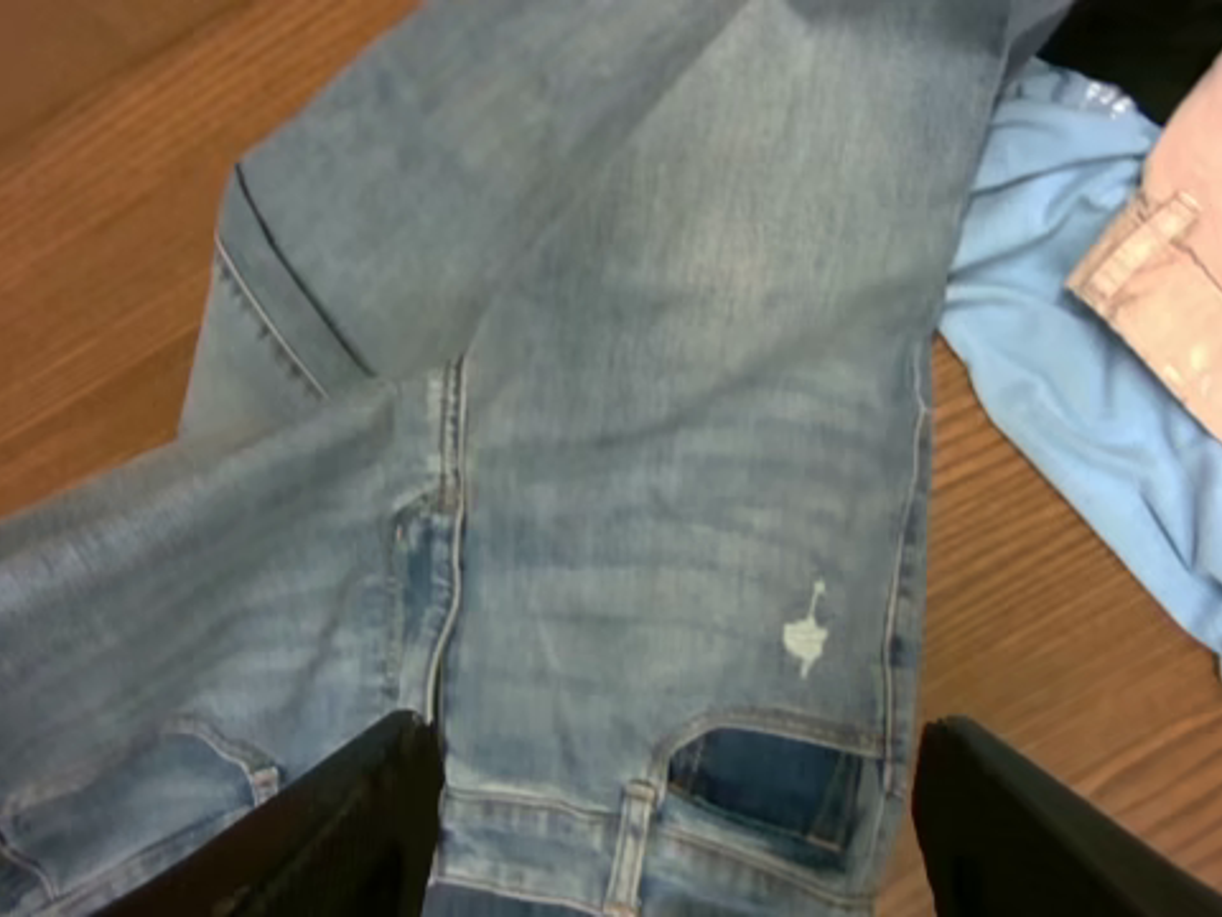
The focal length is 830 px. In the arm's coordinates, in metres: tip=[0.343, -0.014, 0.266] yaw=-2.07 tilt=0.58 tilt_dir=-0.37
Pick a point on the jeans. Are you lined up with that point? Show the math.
Jeans: at (525, 508)
Going straight down, the gripper lands at: (732, 626)
Gap right in the image ≈ -0.095 m
Gap up in the image ≈ 0.053 m
Image right, in the arm's axes = (cos(yaw), sin(yaw)) = (cos(-2.07), sin(-2.07)) = (-0.479, -0.878)
Image up, in the arm's axes = (-sin(yaw), cos(yaw)) = (0.878, -0.479)
Move = gap right · image right + gap up · image up = -0.095 · (-0.479, -0.878) + 0.053 · (0.878, -0.479) = (0.092, 0.058) m
Target = tip + move = (0.343, -0.014) + (0.092, 0.058) = (0.435, 0.044) m
Length of the move = √(0.092² + 0.058²) = 0.109 m
Lined up (within 0.02 m)? 0.109 ≥ 0.02, so no
